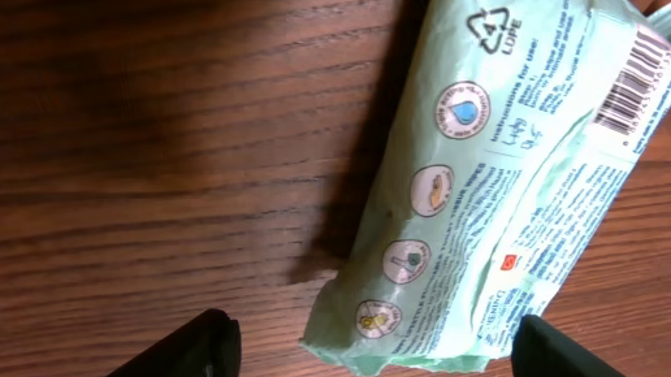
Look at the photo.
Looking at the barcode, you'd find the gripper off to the left in this shot.
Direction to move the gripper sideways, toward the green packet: right.
